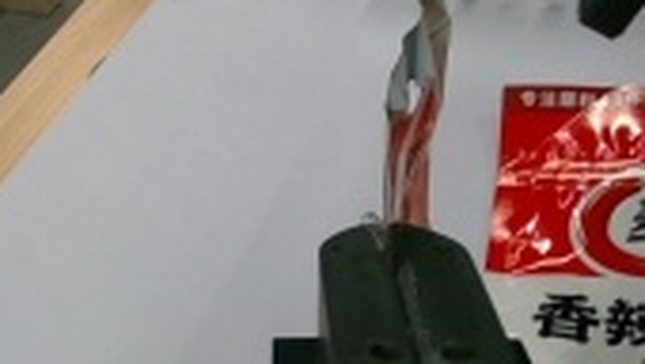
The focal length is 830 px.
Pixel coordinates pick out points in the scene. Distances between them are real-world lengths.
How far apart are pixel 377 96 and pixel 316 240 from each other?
3.83 inches

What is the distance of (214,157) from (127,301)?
95 mm

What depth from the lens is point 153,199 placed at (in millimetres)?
443

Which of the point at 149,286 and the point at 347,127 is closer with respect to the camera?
the point at 149,286

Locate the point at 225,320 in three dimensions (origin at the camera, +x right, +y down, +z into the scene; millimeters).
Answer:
(-45, 65, 378)

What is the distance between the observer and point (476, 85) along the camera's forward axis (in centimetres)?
43.7

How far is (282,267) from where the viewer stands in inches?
15.37

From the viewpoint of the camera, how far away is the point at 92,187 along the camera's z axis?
46.1cm

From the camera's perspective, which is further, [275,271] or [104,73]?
[104,73]

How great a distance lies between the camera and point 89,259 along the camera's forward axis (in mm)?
426

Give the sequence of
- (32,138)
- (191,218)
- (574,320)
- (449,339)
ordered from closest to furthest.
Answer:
(449,339) → (574,320) → (191,218) → (32,138)

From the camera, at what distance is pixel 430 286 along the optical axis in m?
0.098

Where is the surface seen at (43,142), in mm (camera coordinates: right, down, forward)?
(-170, -24, 500)

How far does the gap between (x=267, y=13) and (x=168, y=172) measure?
0.133 meters

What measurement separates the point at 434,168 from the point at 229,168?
0.111 meters

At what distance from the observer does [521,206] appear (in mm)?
376

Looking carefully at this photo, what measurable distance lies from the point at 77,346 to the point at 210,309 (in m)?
0.068

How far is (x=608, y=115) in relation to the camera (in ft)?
1.277

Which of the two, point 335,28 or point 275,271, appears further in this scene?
point 335,28

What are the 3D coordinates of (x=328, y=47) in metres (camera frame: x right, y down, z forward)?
(0.003, -0.078, 0.490)

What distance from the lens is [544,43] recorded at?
445mm

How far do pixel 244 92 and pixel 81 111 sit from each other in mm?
107

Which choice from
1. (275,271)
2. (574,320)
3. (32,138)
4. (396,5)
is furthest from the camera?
(32,138)
